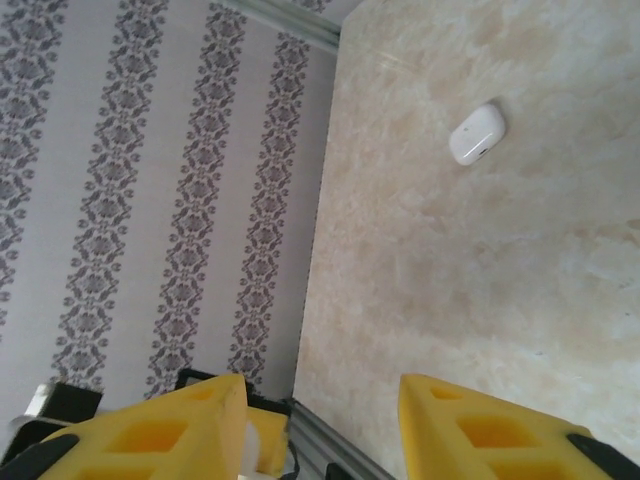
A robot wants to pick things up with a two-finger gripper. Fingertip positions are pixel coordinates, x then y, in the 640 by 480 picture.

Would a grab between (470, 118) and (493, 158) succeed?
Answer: Yes

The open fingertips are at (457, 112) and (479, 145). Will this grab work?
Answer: No

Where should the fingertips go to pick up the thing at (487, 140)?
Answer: [[466, 113], [498, 164]]

